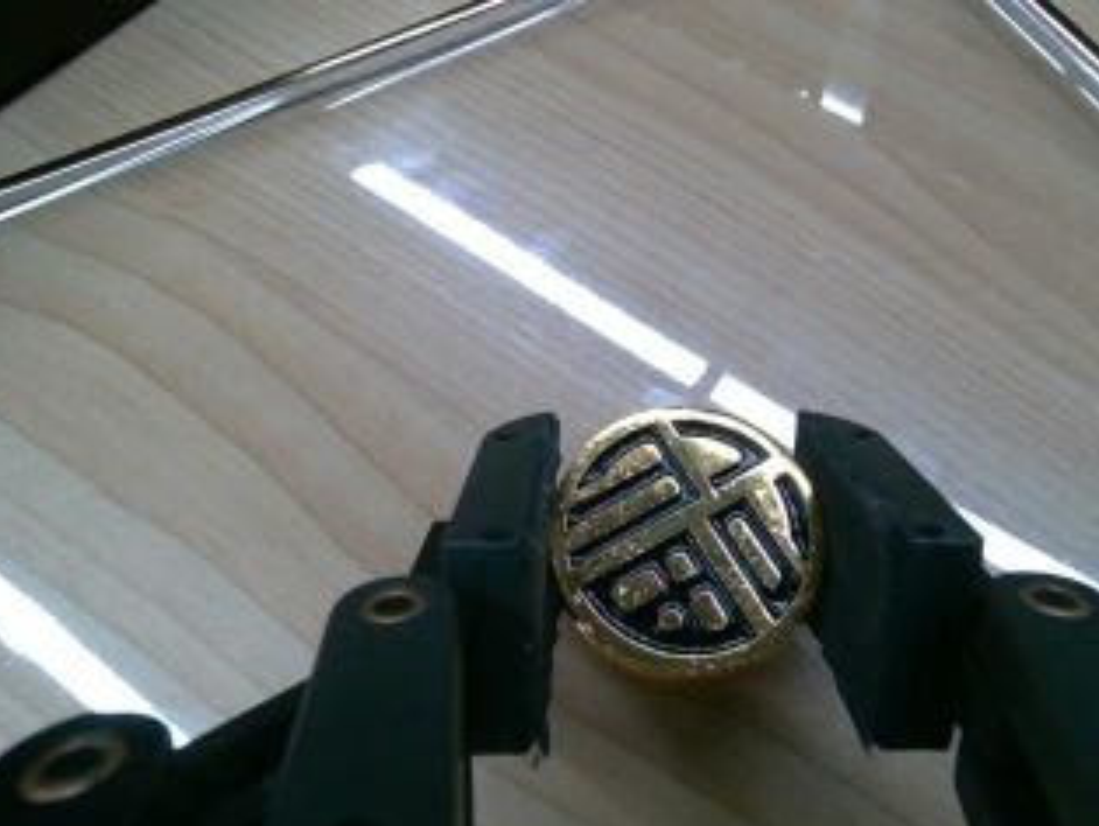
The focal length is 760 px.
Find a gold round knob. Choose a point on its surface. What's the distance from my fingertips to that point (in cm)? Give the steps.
Where the fingertips would meet: pixel (671, 464), depth ≈ 11.2 cm
Gold round knob: pixel (687, 516), depth ≈ 8.0 cm
Forward = object depth - fingertip depth = 8.0 - 11.2 = -3.2 cm
Right of the fingertips ≈ -0.1 cm
Down from the fingertips ≈ 0.4 cm
Total distance = √(forward² + right² + down²) = √((-3.2)² + (-0.1)² + 0.4²) = 3.2 cm
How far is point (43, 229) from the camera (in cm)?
14.3
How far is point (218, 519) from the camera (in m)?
0.121
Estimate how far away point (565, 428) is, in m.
0.128
